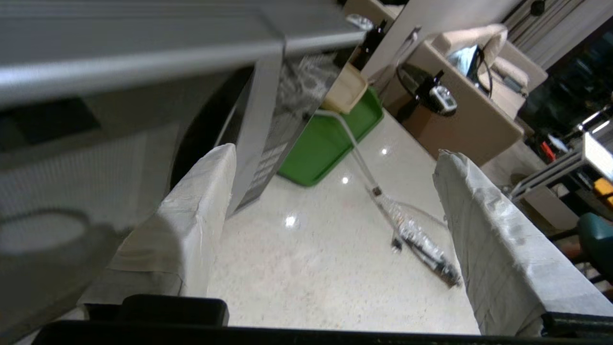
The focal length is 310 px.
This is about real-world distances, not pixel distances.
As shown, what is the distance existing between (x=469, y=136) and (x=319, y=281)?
1.801 m

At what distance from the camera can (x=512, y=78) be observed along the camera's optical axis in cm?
278.5

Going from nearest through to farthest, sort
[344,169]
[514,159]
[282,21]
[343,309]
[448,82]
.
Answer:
[282,21]
[343,309]
[344,169]
[448,82]
[514,159]

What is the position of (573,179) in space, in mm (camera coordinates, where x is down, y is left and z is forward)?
(48, -1956, 2227)

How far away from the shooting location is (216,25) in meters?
0.134

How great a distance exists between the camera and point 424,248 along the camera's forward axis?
0.546 m

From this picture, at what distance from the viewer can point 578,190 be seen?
2.219 m

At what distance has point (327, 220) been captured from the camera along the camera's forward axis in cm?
47.8

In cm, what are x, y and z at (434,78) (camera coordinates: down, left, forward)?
(-50.1, -67.7, 162.1)

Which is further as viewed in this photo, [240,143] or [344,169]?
[344,169]

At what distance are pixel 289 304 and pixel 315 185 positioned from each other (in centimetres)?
18.7

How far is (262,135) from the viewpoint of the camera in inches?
8.34

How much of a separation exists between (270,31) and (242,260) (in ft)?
0.963

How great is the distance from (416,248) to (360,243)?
0.123 metres

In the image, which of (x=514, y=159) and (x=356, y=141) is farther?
(x=514, y=159)

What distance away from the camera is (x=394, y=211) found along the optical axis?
0.566 meters

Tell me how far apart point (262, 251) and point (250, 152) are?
0.688ft

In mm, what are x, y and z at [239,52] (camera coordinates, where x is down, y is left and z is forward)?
(-55, 30, 139)

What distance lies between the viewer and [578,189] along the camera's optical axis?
2220 millimetres

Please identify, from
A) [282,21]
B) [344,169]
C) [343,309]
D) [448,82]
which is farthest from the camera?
[448,82]

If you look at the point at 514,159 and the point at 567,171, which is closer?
the point at 567,171

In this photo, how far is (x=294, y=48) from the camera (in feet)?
0.532

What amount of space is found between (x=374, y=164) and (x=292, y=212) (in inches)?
9.31
